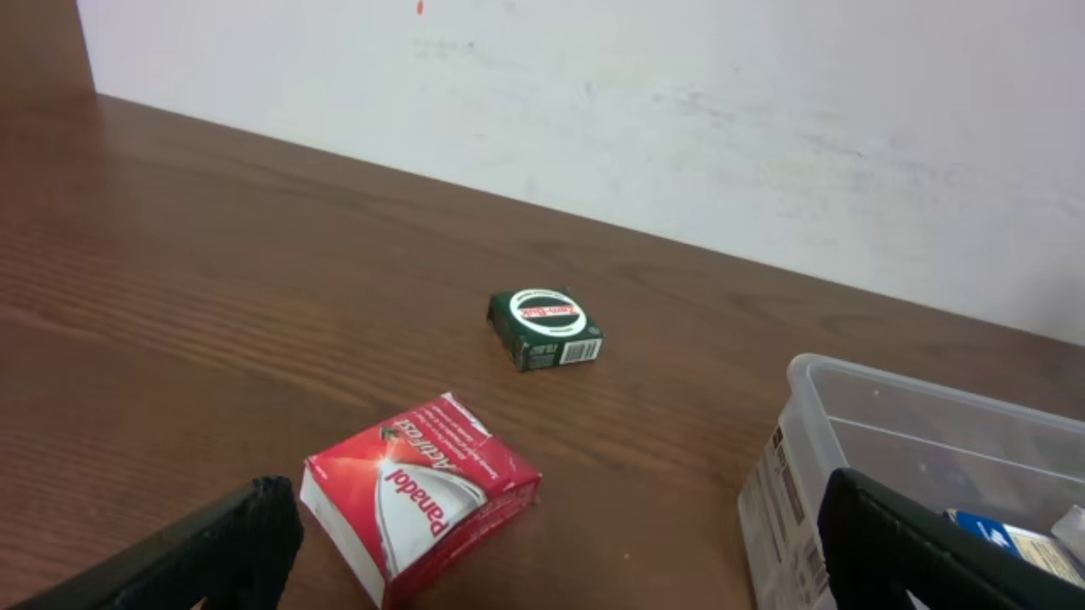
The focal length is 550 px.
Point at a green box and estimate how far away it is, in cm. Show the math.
Position in the image: (548, 331)
Edge pixels: (500, 333), (590, 320)
Span in pixels = sqrt((590 - 500)**2 + (333 - 320)**2) = 91 px
Physical span ~ 6.6 cm
Depth = focal length * physical span / span in pixels = 550 * 6.6 / 91 = 39.9 cm
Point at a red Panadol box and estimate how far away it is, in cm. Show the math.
Position in the image: (419, 483)
Edge pixels: (336, 544), (488, 430)
Span in pixels = sqrt((488 - 336)**2 + (544 - 430)**2) = 190 px
Physical span ~ 8.3 cm
Depth = focal length * physical span / span in pixels = 550 * 8.3 / 190 = 24.0 cm
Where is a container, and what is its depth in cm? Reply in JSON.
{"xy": [980, 456], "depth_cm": 29.5}
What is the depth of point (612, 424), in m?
0.354
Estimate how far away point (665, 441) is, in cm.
35.2
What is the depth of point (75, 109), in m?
0.567
